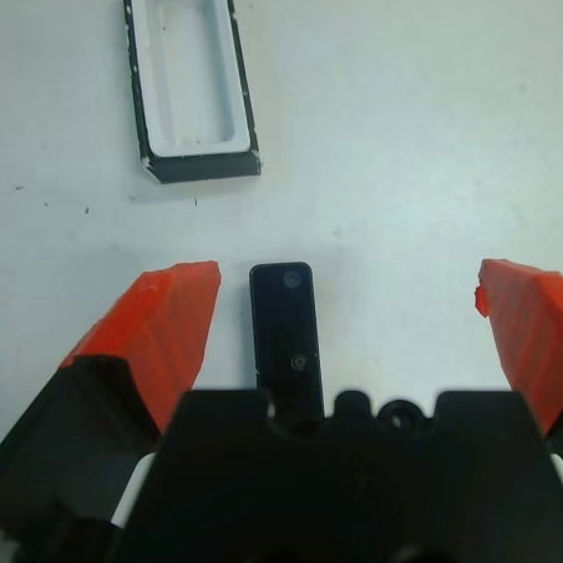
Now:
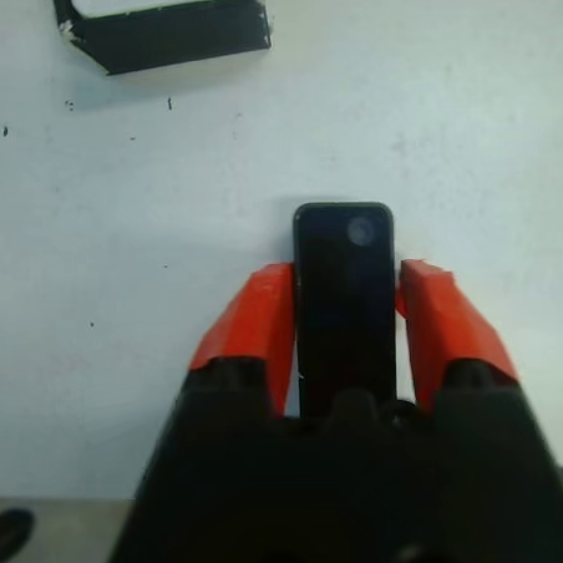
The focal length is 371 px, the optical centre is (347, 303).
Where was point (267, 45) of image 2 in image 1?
[258, 174]
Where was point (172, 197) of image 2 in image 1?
[191, 256]
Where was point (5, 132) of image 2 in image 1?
[87, 211]
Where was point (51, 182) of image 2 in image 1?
[113, 243]
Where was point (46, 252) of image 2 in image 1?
[102, 287]
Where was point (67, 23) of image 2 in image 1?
[147, 158]
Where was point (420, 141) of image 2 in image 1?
[349, 230]
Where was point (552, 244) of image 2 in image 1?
[434, 296]
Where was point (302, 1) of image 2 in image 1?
[280, 150]
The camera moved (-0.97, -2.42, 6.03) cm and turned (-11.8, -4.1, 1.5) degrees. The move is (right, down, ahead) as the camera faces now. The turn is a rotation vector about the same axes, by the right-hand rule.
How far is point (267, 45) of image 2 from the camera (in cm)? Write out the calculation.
Match in image 1: (258, 174)
Lens distortion: small
Corrected for the turn = (258, 174) rotated by (11.8, 4.1, -1.5) degrees = (274, 86)
Disparity in y = 86 - 45 = 41 px
Pixels from centre = 86 - 303 = -217 px
Depth = (focal length * move down - pixels from centre * move ahead) / disparity = (371 * (-2.42) - (-217) * 6.03) / 41 = (-897.82 - (-1308.51)) / 41 = 410.69 / 41 = 10.0 cm
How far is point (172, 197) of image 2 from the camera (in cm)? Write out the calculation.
Match in image 1: (191, 256)
Lens distortion: small
Corrected for the turn = (191, 256) rotated by (11.8, 4.1, -1.5) degrees = (213, 182)
Disparity in x = 213 - 172 = 41 px
Pixels from centre = 213 - 347 = -134 px
Depth = (focal length * move right - pixels from centre * move ahead) / disparity = (371 * (-0.97) - (-134) * 6.03) / 41 = (-359.87 - (-808.02)) / 41 = 448.15 / 41 = 10.9 cm
